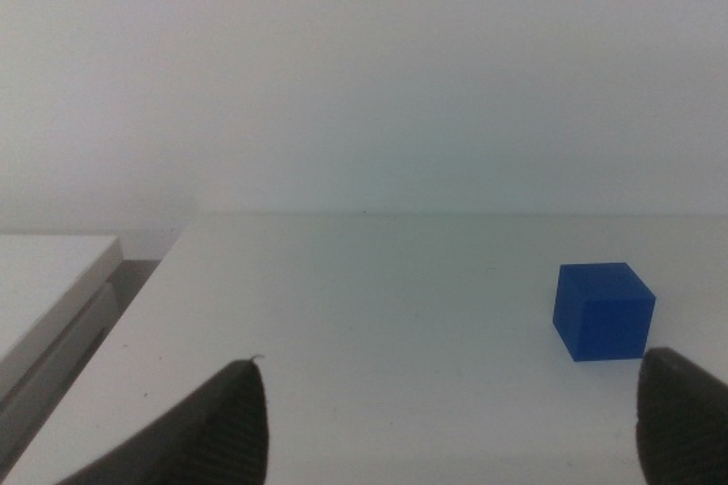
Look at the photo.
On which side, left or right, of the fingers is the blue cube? Right.
